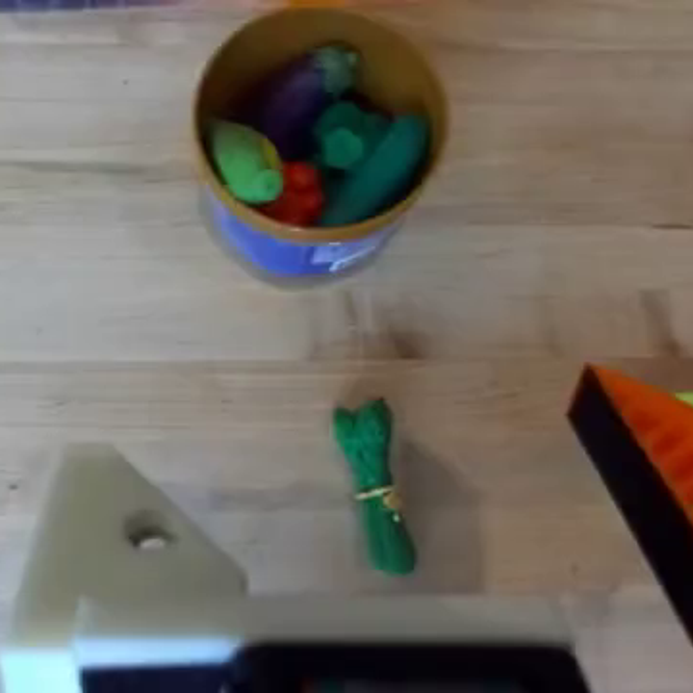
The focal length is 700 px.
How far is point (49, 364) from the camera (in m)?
0.433
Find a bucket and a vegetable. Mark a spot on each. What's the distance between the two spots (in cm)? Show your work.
Bucket: at (314, 143), depth: about 42.0 cm
Vegetable: at (372, 487), depth: about 40.3 cm
Offset across the image: about 20.5 cm
Depth offset = 42.0 - 40.3 = 1.7 cm
Straight-line distance = sqrt(offset across the image^2 + depth offset^2) = sqrt(20.5^2 + 1.7^2) = 20.6 cm
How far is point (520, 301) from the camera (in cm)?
45.3
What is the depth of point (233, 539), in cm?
41.0
